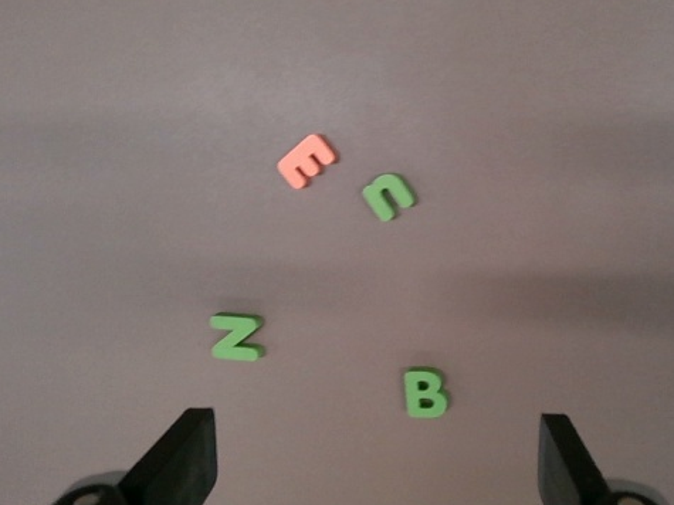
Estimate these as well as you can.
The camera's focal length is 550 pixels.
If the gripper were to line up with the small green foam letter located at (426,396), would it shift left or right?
I'm going with right.
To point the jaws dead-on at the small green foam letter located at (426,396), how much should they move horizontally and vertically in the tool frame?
Move 1.8 centimeters right and 5.5 centimeters down.
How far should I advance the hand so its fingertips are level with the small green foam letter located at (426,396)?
Roughly 17.2 centimeters.
